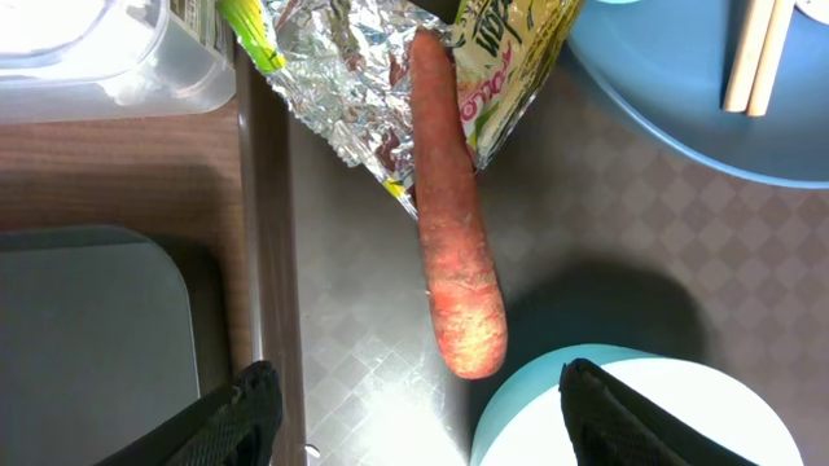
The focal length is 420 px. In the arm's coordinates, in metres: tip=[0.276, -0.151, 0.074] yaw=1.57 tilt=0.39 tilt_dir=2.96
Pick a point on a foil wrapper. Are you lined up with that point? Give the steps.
Foil wrapper: pixel (345, 89)
Spot straight below the gripper: (400, 300)
Offset right in the image ≈ -0.022 m
Offset up in the image ≈ 0.083 m
Image right, in the arm's axes = (cos(yaw), sin(yaw)) = (cos(1.57), sin(1.57)) = (0.001, 1.000)
Image up, in the arm's axes = (-sin(yaw), cos(yaw)) = (-1.000, 0.001)
Move = offset right × image right + offset up × image up = -0.022 × (0.001, 1.000) + 0.083 × (-1.000, 0.001) = (-0.083, -0.022) m
Goal = tip + move = (0.276, -0.151) + (-0.083, -0.022) = (0.193, -0.173) m
Distance to move = √((-0.083)² + (-0.022)²) = 0.086 m
Lined up (within 0.02 m)? 0.086 ≥ 0.02, so no
